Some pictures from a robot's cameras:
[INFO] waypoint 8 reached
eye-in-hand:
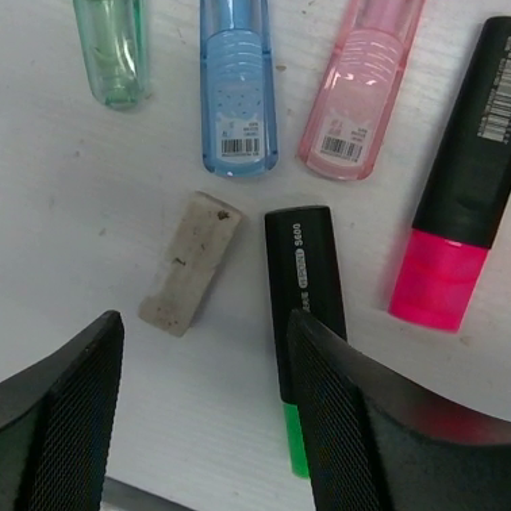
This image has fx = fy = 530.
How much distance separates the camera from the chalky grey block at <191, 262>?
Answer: 0.202 m.
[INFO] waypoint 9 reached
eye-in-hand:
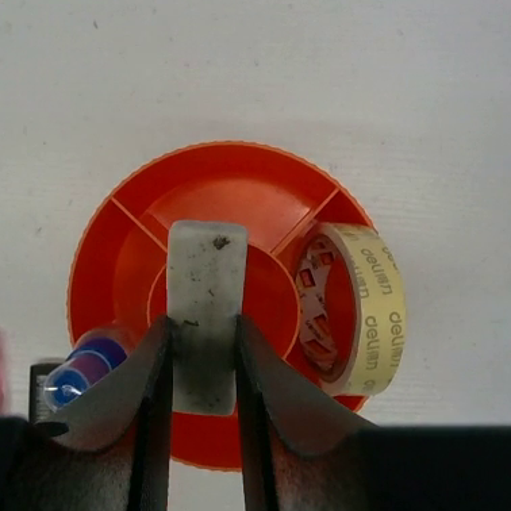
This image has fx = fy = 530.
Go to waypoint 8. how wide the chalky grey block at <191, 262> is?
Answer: 0.020 m.
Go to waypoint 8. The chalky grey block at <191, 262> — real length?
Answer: 0.056 m.
